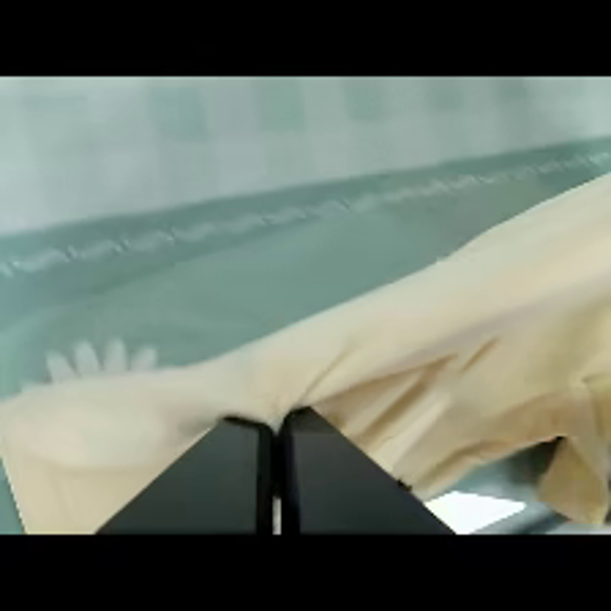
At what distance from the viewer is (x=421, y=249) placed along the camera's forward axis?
1.753 ft

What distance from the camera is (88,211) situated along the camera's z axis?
1.382ft

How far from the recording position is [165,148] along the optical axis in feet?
1.46

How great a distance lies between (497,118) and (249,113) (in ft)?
0.78

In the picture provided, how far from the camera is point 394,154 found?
527 millimetres

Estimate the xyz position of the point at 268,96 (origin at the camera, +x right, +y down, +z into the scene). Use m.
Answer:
(-0.012, -0.161, 0.480)

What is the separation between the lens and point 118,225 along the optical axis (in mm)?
429

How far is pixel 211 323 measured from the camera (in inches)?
17.83

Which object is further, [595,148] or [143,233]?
[595,148]

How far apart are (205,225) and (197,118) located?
74 mm

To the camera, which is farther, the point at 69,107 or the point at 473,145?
the point at 473,145

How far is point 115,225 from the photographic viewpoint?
428 millimetres

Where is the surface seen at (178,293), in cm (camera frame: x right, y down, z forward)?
(-7.2, -1.6, 44.4)

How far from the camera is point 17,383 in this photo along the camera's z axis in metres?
0.40

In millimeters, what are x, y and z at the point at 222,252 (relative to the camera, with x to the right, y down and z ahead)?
(-44, -45, 459)

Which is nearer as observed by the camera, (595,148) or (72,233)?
(72,233)

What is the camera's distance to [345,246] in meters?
0.50

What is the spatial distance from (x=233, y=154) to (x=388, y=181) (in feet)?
0.44

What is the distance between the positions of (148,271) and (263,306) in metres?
0.09

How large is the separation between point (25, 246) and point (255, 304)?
0.514ft

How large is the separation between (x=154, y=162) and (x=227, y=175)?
53 mm
